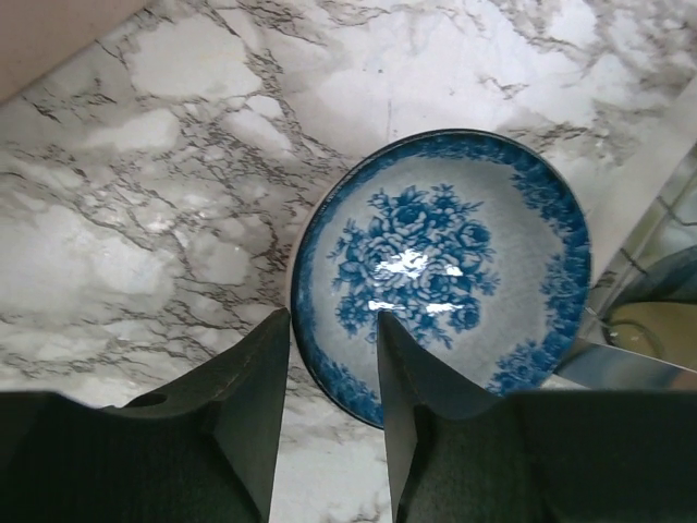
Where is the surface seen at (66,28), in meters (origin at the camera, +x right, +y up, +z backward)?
(-0.122, 0.102, -0.180)

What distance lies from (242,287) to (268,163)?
64 millimetres

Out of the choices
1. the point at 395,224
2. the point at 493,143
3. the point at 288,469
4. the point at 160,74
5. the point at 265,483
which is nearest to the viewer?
the point at 265,483

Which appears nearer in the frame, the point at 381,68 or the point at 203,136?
the point at 203,136

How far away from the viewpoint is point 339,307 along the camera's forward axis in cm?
17.5

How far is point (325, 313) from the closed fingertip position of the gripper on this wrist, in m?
0.02

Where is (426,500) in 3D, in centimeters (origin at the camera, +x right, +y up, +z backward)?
(1.2, -3.6, -6.6)

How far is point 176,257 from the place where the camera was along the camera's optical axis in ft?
0.68

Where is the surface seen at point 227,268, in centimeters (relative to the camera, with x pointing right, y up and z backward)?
(-6.3, -0.1, -21.4)

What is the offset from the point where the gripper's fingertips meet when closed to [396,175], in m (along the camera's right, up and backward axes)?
(0.024, 0.054, -0.016)

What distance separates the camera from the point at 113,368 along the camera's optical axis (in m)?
0.20

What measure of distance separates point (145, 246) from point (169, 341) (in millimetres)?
47

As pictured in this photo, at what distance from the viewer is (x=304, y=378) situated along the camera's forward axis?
229mm

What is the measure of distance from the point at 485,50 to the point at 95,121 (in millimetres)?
212

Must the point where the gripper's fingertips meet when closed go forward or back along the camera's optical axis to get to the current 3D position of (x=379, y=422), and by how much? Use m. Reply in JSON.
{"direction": "forward", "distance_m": 0.019}

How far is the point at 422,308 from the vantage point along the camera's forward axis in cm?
19.2

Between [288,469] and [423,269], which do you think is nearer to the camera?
[423,269]

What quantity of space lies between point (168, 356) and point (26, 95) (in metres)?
0.13

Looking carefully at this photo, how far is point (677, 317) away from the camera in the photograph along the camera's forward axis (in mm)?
224

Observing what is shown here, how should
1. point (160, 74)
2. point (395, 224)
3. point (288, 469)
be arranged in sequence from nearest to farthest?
1. point (395, 224)
2. point (160, 74)
3. point (288, 469)

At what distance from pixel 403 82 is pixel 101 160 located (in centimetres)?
15.8

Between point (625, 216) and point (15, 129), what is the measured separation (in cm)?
27.8

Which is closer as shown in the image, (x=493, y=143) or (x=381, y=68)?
(x=493, y=143)

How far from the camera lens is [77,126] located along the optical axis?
0.19 metres

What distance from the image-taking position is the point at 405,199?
173 mm

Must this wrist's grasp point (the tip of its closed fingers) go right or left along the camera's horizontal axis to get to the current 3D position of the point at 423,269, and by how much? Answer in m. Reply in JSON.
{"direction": "right", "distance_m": 0.038}

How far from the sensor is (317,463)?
0.23 m
